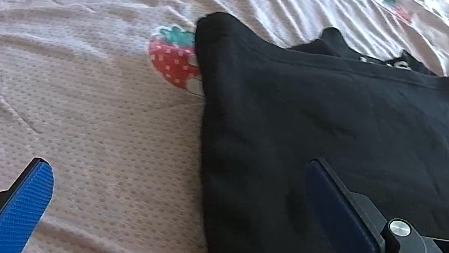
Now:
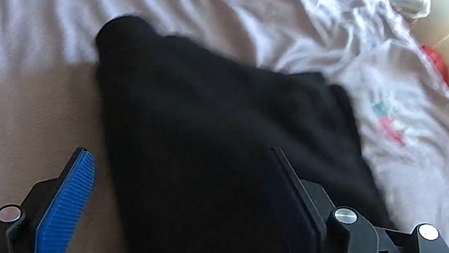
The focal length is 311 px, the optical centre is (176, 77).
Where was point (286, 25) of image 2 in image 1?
[446, 49]
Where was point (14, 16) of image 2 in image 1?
[304, 21]
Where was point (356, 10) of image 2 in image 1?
out of view
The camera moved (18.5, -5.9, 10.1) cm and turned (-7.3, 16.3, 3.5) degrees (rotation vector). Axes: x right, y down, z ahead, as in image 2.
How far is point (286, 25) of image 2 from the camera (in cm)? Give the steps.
In image 1: (446, 49)
Lens distortion: too large to triangulate
Estimated depth ≈ 35.6 cm
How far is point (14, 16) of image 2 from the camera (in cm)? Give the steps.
In image 1: (304, 21)
Lens distortion: too large to triangulate
Estimated depth ≈ 24.0 cm
